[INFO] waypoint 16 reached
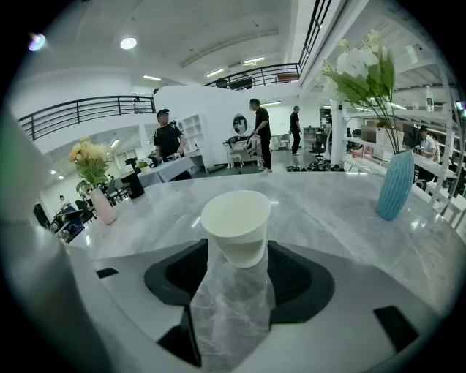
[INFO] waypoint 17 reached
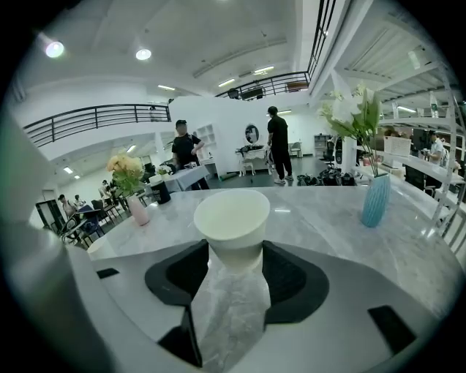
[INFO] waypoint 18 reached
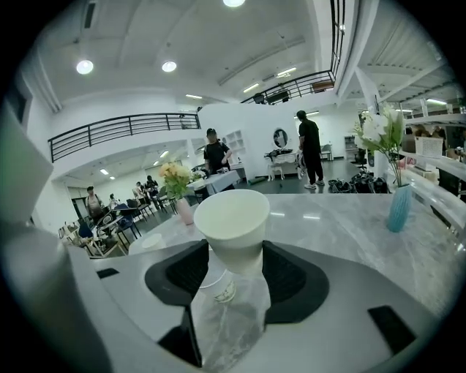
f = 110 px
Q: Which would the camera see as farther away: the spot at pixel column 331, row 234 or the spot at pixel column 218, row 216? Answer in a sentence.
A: Out of the spot at pixel column 331, row 234 and the spot at pixel column 218, row 216, the one further from the camera is the spot at pixel column 331, row 234.
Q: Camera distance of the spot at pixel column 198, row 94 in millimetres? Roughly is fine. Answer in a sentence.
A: Looking through the camera, the spot at pixel column 198, row 94 is about 5212mm away.
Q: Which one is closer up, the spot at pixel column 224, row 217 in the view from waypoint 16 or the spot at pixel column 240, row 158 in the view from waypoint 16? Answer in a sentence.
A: Of the two, the spot at pixel column 224, row 217 in the view from waypoint 16 and the spot at pixel column 240, row 158 in the view from waypoint 16, the one nearest the camera is the spot at pixel column 224, row 217 in the view from waypoint 16.
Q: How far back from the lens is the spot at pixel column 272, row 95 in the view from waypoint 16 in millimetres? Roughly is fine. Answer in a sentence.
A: The spot at pixel column 272, row 95 in the view from waypoint 16 has a depth from the camera of 3803mm.
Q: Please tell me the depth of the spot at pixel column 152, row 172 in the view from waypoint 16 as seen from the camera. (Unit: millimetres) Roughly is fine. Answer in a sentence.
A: The distance between the lens and the spot at pixel column 152, row 172 in the view from waypoint 16 is 1083mm.
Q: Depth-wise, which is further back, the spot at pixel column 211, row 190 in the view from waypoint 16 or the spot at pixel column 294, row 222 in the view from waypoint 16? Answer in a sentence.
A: Comparing the spot at pixel column 211, row 190 in the view from waypoint 16 with the spot at pixel column 294, row 222 in the view from waypoint 16, the object at greater depth is the spot at pixel column 211, row 190 in the view from waypoint 16.
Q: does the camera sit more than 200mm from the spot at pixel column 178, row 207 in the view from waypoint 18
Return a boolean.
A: true
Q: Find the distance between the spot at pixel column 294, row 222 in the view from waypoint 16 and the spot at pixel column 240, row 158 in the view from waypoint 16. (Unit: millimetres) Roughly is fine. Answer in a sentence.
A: Measured in 3D, the distance from the spot at pixel column 294, row 222 in the view from waypoint 16 to the spot at pixel column 240, row 158 in the view from waypoint 16 is 3161mm.
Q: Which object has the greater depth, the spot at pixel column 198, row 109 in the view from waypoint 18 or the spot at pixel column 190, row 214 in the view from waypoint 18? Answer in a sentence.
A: Measured from the camera, the farther of the spot at pixel column 198, row 109 in the view from waypoint 18 and the spot at pixel column 190, row 214 in the view from waypoint 18 is the spot at pixel column 198, row 109 in the view from waypoint 18.
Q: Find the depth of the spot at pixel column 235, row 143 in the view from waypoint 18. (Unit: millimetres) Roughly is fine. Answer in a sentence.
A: The picture puts the spot at pixel column 235, row 143 in the view from waypoint 18 at a depth of 3938mm.
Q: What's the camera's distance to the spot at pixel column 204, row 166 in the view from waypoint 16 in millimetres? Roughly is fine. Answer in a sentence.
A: The spot at pixel column 204, row 166 in the view from waypoint 16 has a depth from the camera of 3688mm.
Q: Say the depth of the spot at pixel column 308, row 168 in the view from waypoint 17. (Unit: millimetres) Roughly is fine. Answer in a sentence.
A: The z-distance from the camera to the spot at pixel column 308, row 168 in the view from waypoint 17 is 3005mm.
